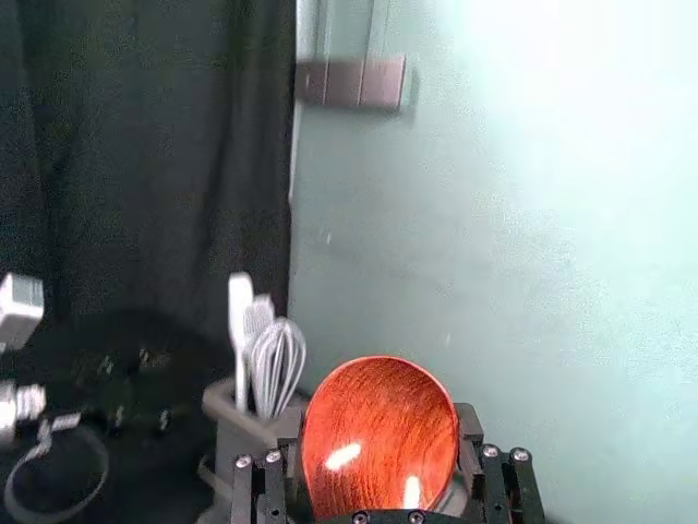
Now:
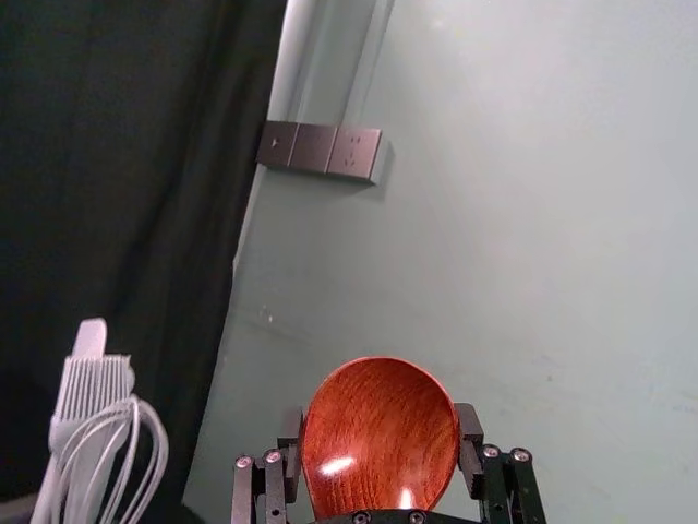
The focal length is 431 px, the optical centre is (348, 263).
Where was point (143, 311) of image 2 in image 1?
[224, 247]
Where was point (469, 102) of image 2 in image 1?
[486, 18]
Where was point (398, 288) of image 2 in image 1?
[435, 202]
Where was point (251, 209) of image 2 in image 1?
[296, 144]
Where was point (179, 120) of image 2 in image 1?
[221, 77]
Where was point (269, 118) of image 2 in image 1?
[299, 58]
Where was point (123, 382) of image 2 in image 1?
[268, 315]
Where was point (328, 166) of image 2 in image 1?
[360, 98]
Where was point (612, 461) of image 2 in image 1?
[620, 324]
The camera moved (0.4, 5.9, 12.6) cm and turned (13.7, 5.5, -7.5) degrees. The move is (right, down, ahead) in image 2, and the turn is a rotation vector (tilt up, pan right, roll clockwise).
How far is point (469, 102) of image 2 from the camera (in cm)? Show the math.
In image 1: (486, 18)
Lens distortion: small
With the camera's turn undone = (486, 18) rotated by (-13.7, -5.5, 7.5) degrees = (452, 159)
Shift in y = 159 - 102 = 57 px
Pixels from centre = 159 - 263 = -104 px
Depth = (focal length * move down - pixels from centre * move ahead) / shift = (431 * 5.9 - (-104) * 12.6) / 57 = (2542.9 - (-1310.4)) / 57 = 3853.3 / 57 = 67.6 cm
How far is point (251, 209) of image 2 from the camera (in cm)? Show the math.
In image 1: (296, 144)
Lens distortion: small
With the camera's turn undone = (296, 144) rotated by (-13.7, -5.5, 7.5) degrees = (265, 241)
Shift in y = 241 - 209 = 32 px
Pixels from centre = 241 - 263 = -22 px
Depth = (focal length * move down - pixels from centre * move ahead) / shift = (431 * 5.9 - (-22) * 12.6) / 32 = (2542.9 - (-277.2)) / 32 = 2820.1 / 32 = 88.1 cm
